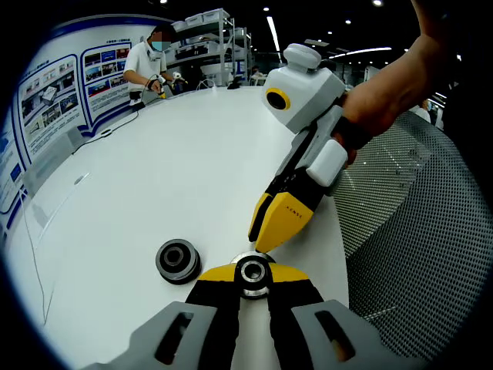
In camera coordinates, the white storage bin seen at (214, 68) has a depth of 207.4 cm.
